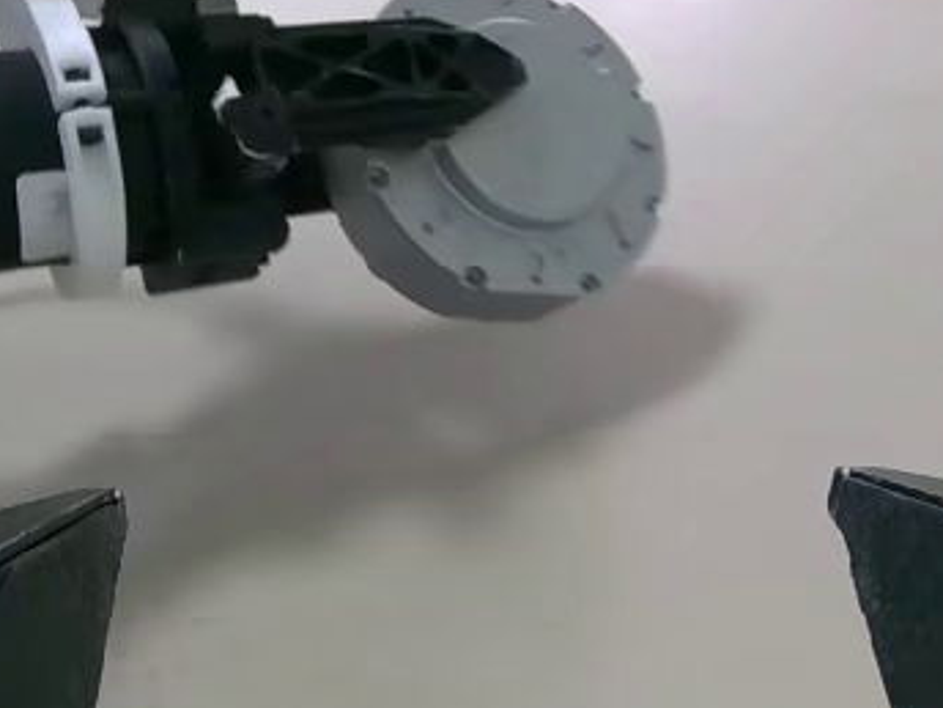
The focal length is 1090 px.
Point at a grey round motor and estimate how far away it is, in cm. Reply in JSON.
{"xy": [511, 144], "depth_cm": 26.0}
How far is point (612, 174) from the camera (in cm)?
27.4
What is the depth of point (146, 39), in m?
0.23
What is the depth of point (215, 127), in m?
0.23
